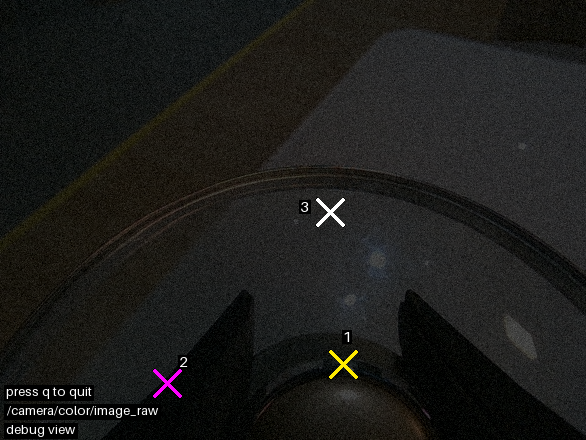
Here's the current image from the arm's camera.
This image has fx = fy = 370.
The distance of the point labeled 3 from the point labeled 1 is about 12.1 centimetres.
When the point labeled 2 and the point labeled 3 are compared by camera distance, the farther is the point labeled 3.
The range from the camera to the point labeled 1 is 7.5 centimetres.
